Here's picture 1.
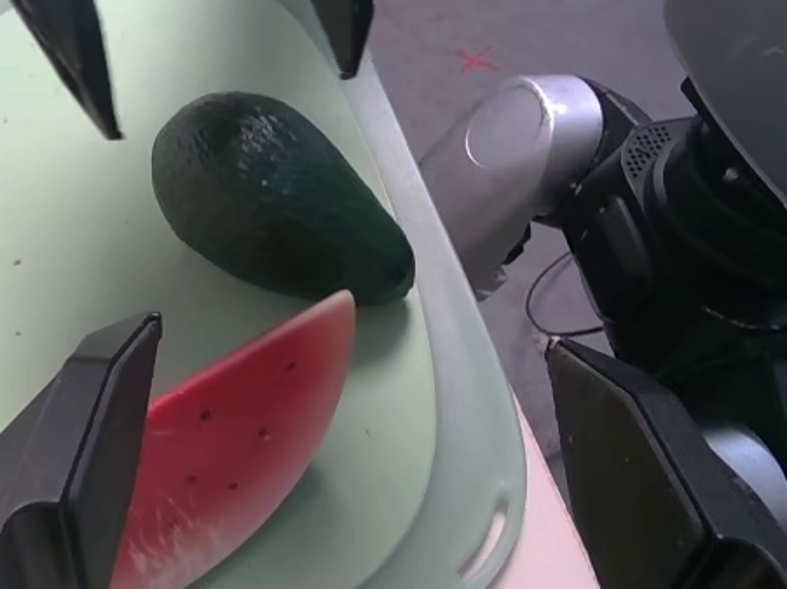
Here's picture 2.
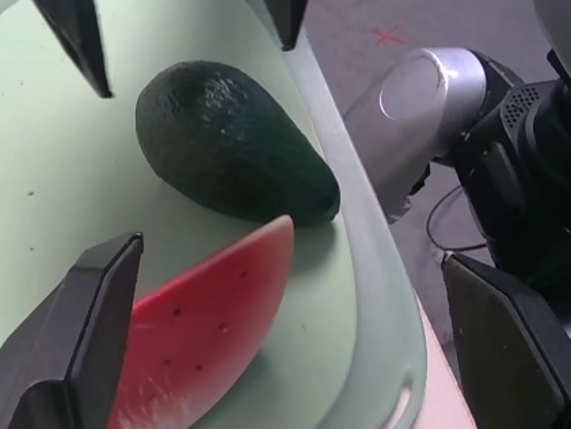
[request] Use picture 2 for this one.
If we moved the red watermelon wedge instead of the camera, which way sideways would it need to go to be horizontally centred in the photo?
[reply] Right.
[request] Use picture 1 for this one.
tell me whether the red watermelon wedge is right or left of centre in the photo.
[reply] Left.
